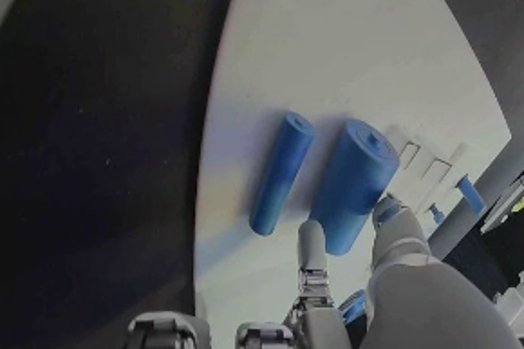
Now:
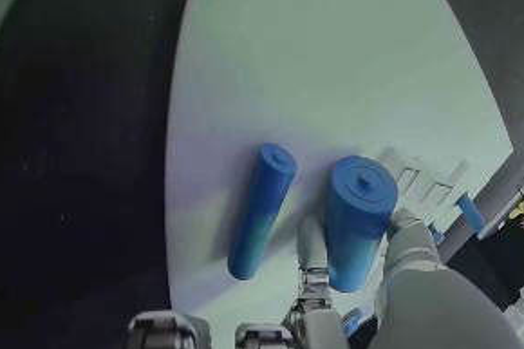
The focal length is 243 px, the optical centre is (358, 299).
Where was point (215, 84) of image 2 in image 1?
[253, 58]
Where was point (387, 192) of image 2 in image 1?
[392, 158]
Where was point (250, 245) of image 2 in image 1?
[271, 202]
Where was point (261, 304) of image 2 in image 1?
[275, 270]
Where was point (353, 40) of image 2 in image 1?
[363, 29]
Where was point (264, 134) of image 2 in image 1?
[288, 104]
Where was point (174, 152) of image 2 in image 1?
[213, 113]
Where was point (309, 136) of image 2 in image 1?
[325, 109]
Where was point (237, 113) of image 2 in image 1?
[268, 84]
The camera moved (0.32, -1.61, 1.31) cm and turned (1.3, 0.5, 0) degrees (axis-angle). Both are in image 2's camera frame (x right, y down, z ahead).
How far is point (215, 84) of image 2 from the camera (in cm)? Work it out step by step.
Match in image 1: (253, 58)
Lens distortion: too large to triangulate
Depth by eye ~ 5.0 cm
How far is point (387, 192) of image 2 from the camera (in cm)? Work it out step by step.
Match in image 1: (392, 158)
Lens distortion: too large to triangulate
Depth by eye ~ 10.8 cm
